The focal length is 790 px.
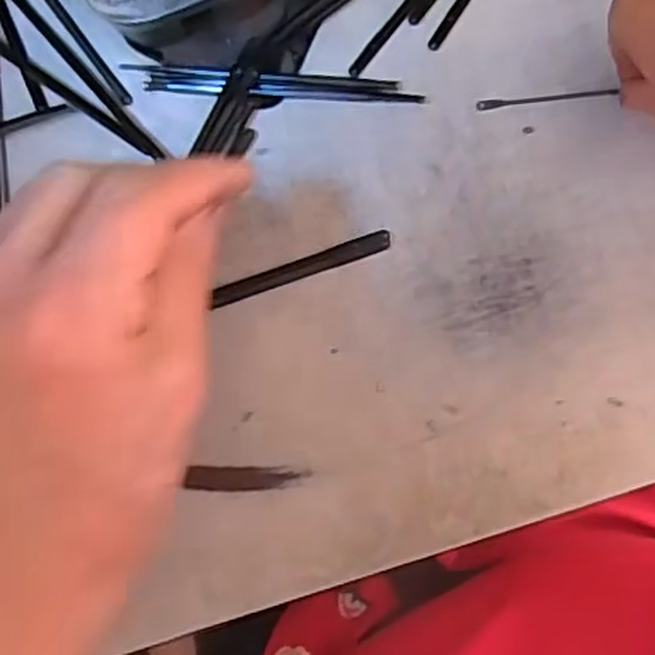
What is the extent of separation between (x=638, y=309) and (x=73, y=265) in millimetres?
187

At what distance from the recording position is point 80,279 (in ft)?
0.635

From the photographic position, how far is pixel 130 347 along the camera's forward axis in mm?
203

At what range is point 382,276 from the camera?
28.2 cm

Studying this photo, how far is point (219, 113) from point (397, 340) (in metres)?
0.102

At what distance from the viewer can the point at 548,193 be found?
0.892ft

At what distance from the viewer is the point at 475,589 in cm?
30.1

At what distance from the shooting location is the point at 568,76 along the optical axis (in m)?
0.268

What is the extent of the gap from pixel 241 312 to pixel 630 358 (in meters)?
0.141

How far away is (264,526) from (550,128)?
17.6 cm

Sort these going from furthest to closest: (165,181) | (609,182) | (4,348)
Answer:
(609,182)
(165,181)
(4,348)

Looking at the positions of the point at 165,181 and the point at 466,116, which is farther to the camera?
the point at 466,116

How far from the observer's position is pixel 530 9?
269 mm

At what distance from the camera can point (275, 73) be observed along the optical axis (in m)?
0.283

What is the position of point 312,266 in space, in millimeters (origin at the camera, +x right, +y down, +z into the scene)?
(-4, -22, 286)

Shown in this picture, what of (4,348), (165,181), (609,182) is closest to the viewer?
(4,348)

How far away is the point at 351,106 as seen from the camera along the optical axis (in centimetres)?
28.0

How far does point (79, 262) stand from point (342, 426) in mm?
124

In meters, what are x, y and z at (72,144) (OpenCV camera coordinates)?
(-0.090, -0.066, 0.292)

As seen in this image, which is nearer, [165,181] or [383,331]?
[165,181]

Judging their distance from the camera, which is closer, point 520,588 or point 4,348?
point 4,348

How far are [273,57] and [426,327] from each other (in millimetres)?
112

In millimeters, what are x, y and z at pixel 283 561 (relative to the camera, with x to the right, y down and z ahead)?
(-14, 85, 293)
